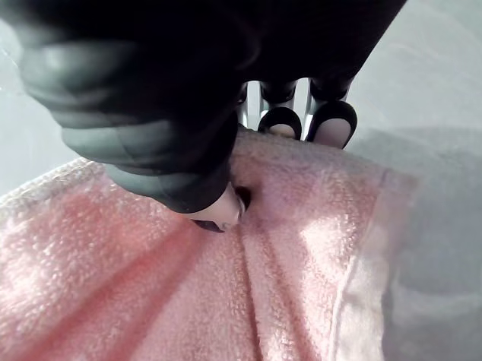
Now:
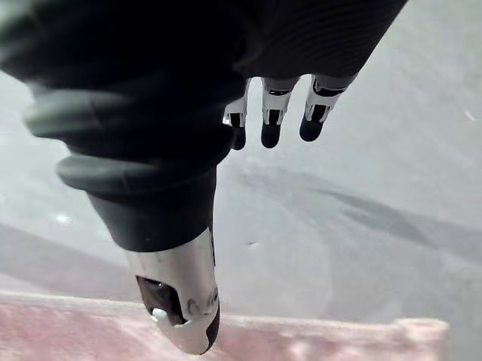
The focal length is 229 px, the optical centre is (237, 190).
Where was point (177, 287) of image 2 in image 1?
on the gripper
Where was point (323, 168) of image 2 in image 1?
hidden
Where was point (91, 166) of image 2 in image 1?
moved
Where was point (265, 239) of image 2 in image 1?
hidden
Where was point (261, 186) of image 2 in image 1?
hidden
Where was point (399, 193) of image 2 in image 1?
[368, 87]
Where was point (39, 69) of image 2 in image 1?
on the gripper
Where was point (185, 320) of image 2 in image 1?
on the gripper
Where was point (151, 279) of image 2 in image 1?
on the gripper
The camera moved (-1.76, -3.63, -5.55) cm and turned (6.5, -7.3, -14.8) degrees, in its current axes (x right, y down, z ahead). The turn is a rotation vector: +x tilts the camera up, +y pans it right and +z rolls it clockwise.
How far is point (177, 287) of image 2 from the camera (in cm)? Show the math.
In image 1: it moves with the camera, so can't triangulate
Depth by eye: about 7.0 cm
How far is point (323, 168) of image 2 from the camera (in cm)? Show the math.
In image 1: hidden, so can't triangulate
Depth by eye: about 24.5 cm
